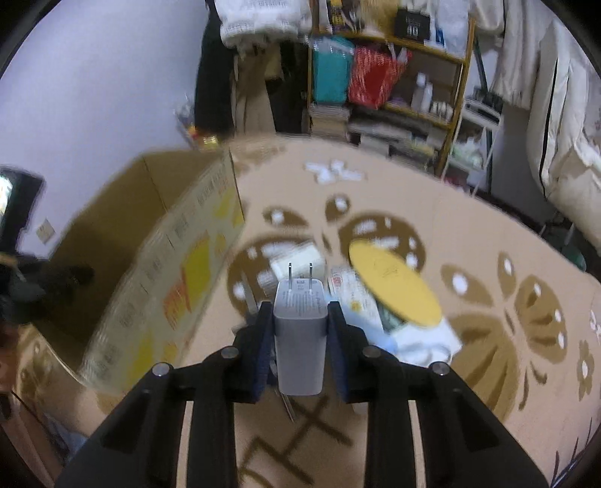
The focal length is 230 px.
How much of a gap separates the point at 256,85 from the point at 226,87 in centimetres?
14.0

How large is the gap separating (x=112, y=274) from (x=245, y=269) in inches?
7.07

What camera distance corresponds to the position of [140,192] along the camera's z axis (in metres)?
0.251

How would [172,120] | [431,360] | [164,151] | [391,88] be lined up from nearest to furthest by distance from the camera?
[431,360] → [164,151] → [391,88] → [172,120]

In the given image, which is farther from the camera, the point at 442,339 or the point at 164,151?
the point at 164,151

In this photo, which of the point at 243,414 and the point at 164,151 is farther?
the point at 164,151

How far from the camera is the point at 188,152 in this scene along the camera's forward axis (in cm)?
23.0

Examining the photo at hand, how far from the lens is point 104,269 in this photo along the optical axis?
0.208 metres

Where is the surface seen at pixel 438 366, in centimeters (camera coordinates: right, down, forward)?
(4.9, 4.2, 6.5)

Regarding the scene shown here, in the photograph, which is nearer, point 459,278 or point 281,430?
point 281,430

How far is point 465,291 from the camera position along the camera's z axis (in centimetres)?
23.6

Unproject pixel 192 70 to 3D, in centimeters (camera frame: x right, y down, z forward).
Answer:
(-55.7, -91.9, 83.1)

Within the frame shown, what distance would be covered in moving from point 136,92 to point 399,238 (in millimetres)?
1193

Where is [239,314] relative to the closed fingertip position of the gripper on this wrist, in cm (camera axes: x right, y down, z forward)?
(-6.3, 3.0, 9.5)

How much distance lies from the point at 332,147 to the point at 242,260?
350 millimetres

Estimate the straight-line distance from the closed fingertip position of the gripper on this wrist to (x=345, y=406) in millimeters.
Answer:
115

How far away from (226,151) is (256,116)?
0.950 meters

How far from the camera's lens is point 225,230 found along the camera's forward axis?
0.811ft

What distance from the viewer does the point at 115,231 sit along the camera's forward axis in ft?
0.720

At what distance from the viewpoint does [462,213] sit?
33.8 cm

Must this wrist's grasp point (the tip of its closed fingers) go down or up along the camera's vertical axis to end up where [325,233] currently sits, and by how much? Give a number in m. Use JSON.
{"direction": "up", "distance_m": 0.056}

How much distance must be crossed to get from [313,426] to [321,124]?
44.44 inches

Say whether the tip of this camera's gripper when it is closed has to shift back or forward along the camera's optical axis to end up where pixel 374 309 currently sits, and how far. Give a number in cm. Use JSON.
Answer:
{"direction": "forward", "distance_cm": 8.4}

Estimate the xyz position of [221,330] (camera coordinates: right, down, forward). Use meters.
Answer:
(-0.079, 0.082, 0.212)

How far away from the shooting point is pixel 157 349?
152 millimetres

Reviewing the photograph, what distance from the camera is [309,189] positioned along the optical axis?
0.355 m

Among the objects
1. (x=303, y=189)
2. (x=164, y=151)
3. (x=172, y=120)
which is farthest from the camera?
(x=172, y=120)
